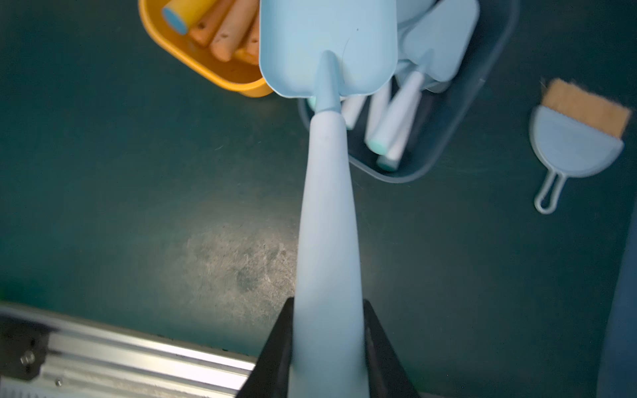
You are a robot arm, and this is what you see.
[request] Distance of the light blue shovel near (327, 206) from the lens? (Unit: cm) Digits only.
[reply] 9.2
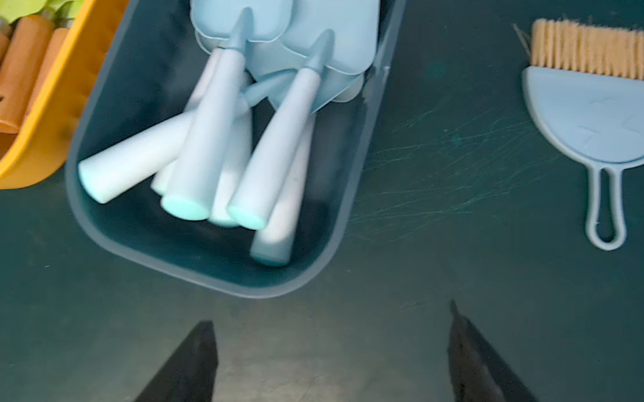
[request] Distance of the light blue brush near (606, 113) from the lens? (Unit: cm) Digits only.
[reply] 29.2
